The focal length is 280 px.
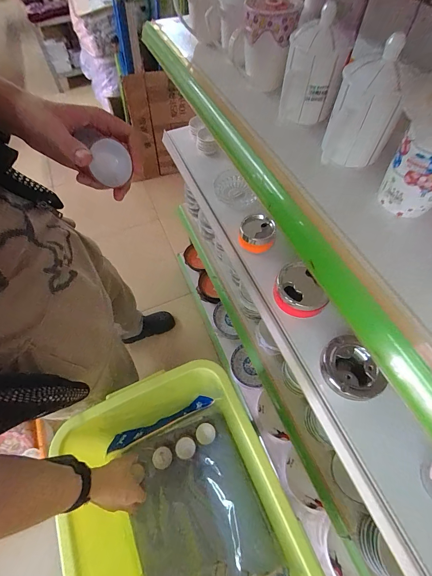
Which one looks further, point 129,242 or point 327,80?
point 129,242

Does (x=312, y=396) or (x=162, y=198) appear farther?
(x=162, y=198)

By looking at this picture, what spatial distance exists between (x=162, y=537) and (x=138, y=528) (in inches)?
2.43

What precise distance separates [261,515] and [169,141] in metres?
1.101

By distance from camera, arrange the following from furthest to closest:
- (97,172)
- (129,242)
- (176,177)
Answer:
(176,177) → (129,242) → (97,172)

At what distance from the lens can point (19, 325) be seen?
338 millimetres

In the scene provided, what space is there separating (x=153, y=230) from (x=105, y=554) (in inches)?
59.96

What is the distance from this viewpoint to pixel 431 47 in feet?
1.453

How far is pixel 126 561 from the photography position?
61.3 cm

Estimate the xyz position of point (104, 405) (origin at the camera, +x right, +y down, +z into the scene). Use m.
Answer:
(-0.230, 0.242, 0.578)

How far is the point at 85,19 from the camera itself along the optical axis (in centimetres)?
164.1

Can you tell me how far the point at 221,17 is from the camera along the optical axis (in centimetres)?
52.6

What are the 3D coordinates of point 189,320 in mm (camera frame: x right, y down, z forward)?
(-140, 173, 1503)

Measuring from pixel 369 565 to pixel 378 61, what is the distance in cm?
92.7

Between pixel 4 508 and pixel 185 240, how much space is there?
1464 mm

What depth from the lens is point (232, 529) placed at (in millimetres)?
640

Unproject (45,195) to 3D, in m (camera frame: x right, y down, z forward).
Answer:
(-0.232, -0.125, 0.381)

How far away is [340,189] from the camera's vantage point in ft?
1.352

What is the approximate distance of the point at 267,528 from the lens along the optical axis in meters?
0.650

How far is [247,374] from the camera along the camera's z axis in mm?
1116

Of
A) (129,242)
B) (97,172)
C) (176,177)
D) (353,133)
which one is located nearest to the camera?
(97,172)

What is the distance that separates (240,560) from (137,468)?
0.973 feet

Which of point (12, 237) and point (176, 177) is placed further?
point (176, 177)
